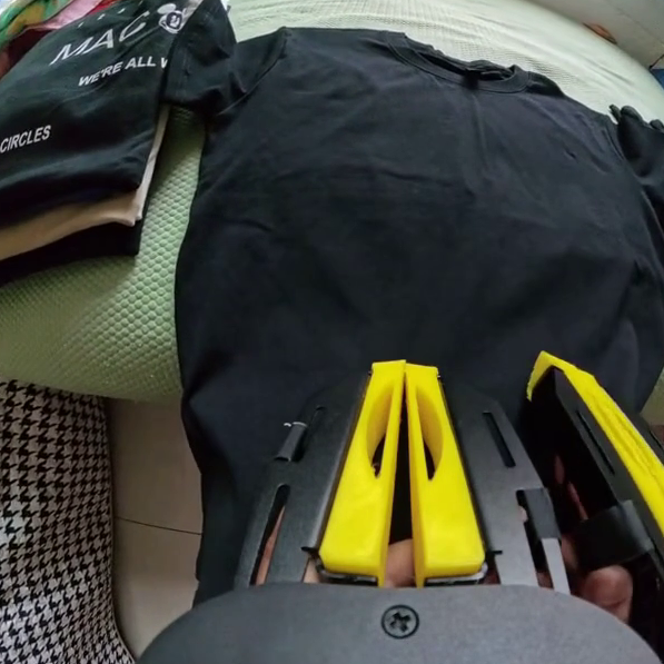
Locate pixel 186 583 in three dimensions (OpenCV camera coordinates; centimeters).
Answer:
(-40.5, 57.9, 57.6)

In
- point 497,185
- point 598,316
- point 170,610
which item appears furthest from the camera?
point 170,610

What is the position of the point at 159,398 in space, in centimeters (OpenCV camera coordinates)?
(-17.9, 6.0, 29.6)

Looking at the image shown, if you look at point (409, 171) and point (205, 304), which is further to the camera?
point (409, 171)

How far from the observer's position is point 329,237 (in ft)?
0.879

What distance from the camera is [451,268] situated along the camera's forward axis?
25.3cm

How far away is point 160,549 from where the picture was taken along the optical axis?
0.609 meters

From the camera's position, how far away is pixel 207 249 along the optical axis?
26.8 cm

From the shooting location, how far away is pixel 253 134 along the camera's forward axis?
1.006ft

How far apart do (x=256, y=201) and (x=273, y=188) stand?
0.021m

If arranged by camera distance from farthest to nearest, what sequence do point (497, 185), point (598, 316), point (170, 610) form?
point (170, 610) > point (497, 185) > point (598, 316)

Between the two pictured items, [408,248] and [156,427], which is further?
[156,427]

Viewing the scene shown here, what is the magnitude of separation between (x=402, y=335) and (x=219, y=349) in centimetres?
14.3

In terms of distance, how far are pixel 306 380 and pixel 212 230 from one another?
0.530 feet

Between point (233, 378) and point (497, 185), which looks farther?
point (497, 185)

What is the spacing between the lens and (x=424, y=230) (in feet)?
0.871

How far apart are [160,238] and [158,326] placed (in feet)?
0.280

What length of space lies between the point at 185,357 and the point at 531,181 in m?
0.395

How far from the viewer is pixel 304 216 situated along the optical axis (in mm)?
275

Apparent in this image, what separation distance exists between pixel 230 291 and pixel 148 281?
92 millimetres

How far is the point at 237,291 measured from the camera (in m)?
0.257

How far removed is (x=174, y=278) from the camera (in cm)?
27.4

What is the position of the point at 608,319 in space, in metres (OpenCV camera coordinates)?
(0.271, -0.025, 0.229)
